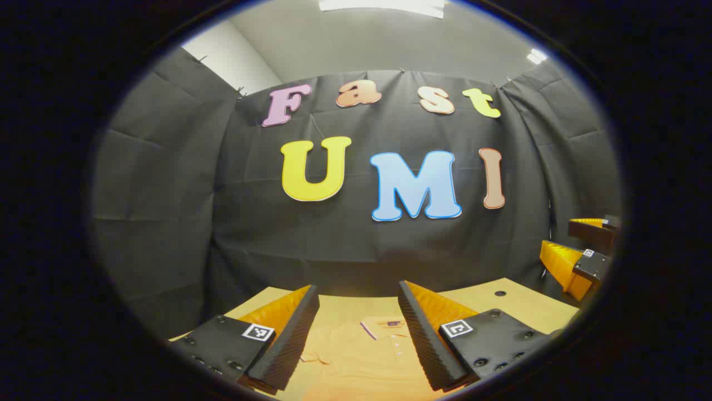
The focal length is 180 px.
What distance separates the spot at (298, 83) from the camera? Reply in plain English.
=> From the lens, the spot at (298, 83) is about 78.3 cm away.
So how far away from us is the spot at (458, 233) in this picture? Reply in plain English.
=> The range from the camera to the spot at (458, 233) is 61.7 cm.
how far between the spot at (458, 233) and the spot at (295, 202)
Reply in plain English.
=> A string stretched from the spot at (458, 233) to the spot at (295, 202) would measure 68.3 cm.
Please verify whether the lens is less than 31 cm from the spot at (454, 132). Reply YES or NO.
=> NO
